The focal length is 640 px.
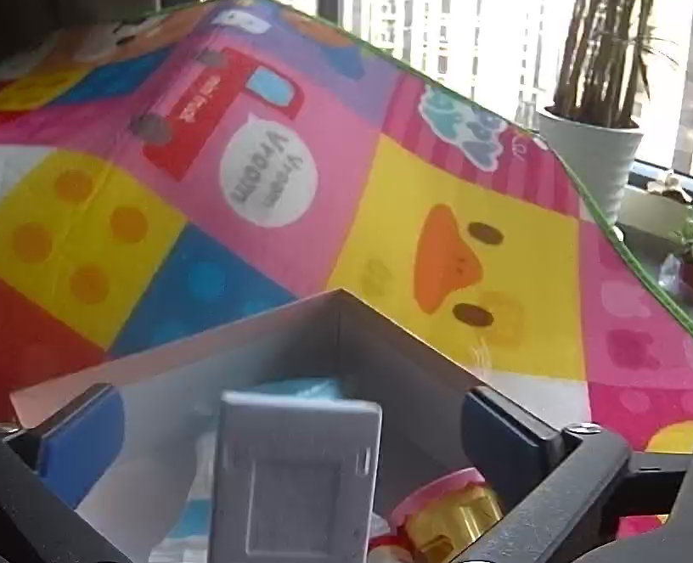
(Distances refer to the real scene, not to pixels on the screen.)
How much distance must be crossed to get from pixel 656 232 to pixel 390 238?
169.8 centimetres

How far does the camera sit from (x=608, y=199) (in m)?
1.71

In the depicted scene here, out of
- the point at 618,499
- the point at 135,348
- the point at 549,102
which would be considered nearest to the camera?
the point at 618,499

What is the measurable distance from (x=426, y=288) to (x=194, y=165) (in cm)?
19.3

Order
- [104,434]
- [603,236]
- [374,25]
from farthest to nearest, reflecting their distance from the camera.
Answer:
[374,25], [603,236], [104,434]

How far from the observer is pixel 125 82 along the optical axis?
474 mm

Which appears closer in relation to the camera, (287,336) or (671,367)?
(287,336)

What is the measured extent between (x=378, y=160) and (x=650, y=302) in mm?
257

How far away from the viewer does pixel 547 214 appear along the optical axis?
0.55 m

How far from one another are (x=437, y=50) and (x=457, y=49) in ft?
0.32

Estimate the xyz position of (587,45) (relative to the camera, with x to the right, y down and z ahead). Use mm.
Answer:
(701, -659, 1640)

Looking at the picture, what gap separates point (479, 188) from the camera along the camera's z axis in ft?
1.81

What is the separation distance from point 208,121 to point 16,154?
13.3 centimetres

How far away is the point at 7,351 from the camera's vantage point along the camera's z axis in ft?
1.01

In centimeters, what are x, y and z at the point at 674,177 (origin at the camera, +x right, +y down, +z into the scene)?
(109.5, -32.4, 189.1)

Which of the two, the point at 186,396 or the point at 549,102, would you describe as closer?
the point at 186,396

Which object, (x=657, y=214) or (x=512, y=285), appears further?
(x=657, y=214)

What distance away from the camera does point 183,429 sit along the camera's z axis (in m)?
0.32

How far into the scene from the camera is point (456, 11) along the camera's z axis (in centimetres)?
234.5

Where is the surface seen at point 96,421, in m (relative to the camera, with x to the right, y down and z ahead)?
(-0.051, 0.030, 0.123)

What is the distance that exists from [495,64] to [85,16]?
1975mm

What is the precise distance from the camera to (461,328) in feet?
1.50

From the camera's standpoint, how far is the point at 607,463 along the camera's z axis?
3.47 inches
